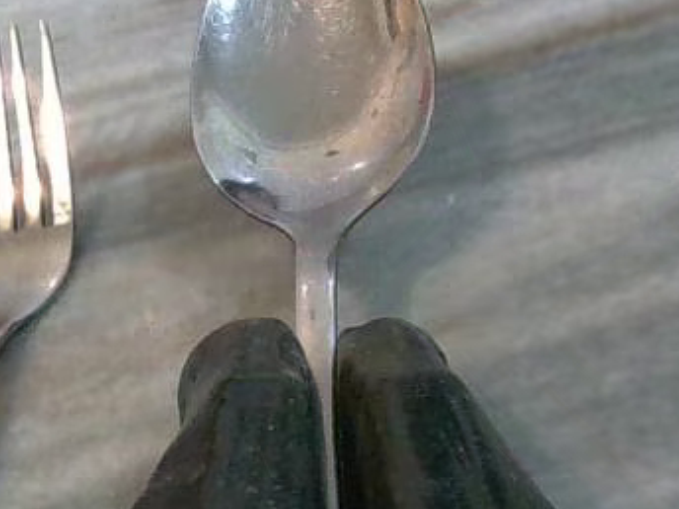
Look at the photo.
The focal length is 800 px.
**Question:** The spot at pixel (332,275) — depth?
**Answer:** about 0.127 m

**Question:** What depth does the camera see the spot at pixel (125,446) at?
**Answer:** about 0.106 m

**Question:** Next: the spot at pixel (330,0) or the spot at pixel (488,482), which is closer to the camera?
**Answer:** the spot at pixel (488,482)

